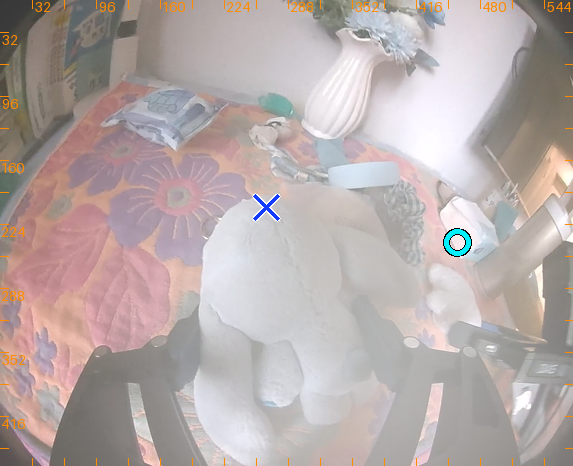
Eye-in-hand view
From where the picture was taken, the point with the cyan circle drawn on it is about 258 millimetres away.
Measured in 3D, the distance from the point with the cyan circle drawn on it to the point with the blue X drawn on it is 316 millimetres.
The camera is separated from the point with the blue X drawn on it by 92 millimetres.
